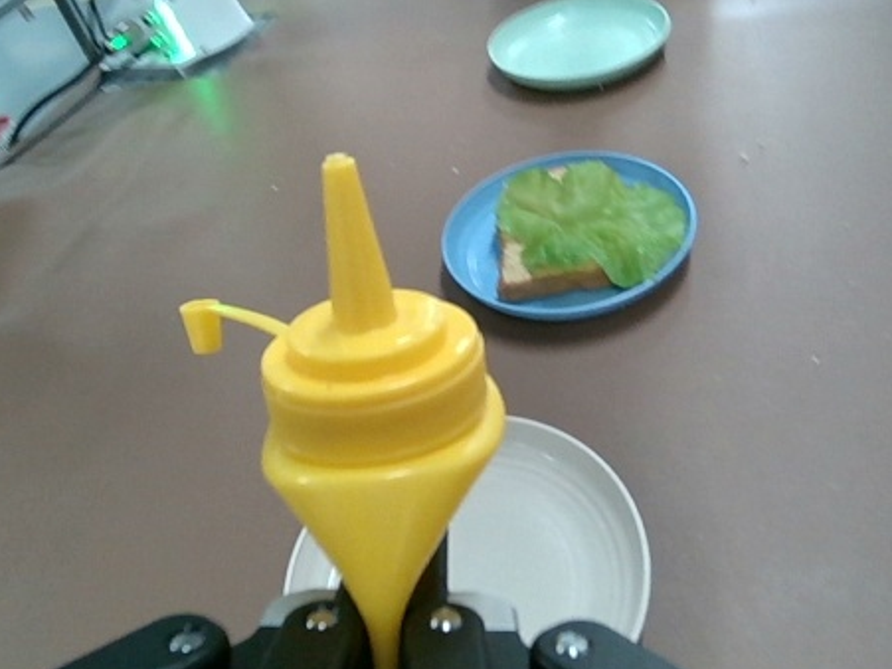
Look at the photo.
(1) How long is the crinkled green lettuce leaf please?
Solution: 14.7 centimetres
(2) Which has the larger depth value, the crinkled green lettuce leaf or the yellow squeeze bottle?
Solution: the crinkled green lettuce leaf
